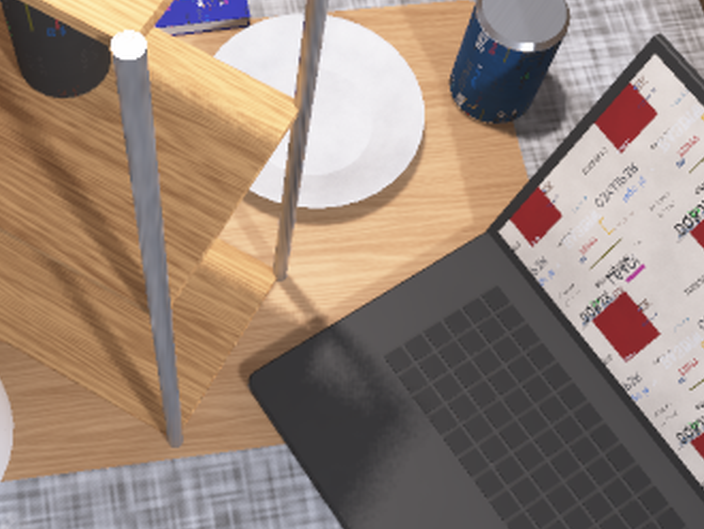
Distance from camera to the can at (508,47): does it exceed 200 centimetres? No.
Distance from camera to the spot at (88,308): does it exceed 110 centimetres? No.
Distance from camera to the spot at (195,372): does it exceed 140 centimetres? No.
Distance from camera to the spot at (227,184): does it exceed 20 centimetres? Yes.
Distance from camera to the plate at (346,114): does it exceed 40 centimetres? Yes.
